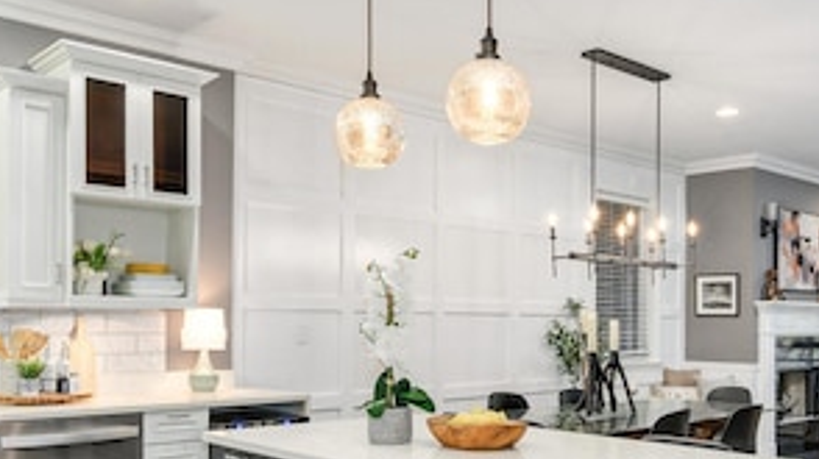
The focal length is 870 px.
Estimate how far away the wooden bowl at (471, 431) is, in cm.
256.8
